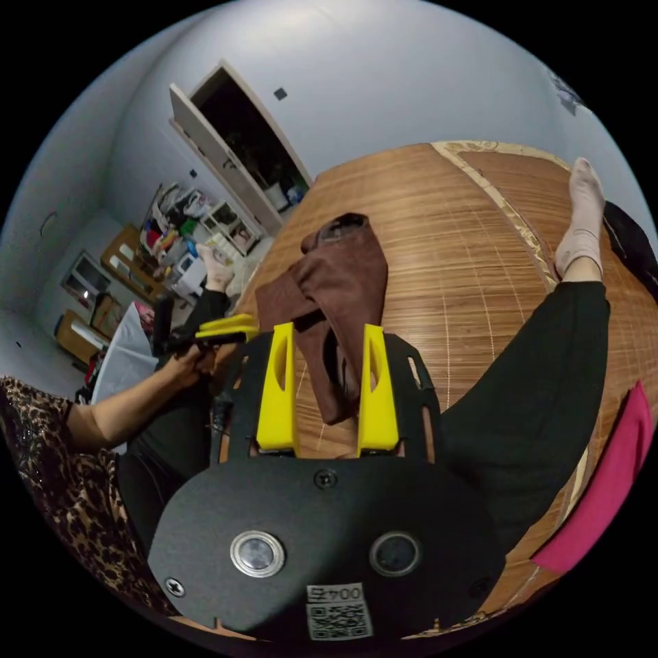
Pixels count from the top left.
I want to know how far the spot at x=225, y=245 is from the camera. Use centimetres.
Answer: 254.3 centimetres
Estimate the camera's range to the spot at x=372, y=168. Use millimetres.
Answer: 899 millimetres
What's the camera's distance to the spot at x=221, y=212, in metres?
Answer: 2.347 metres
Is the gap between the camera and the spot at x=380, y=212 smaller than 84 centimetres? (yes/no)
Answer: yes
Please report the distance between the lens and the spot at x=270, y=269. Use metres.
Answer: 0.701 metres
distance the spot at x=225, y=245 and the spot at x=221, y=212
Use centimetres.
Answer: 54.2 centimetres
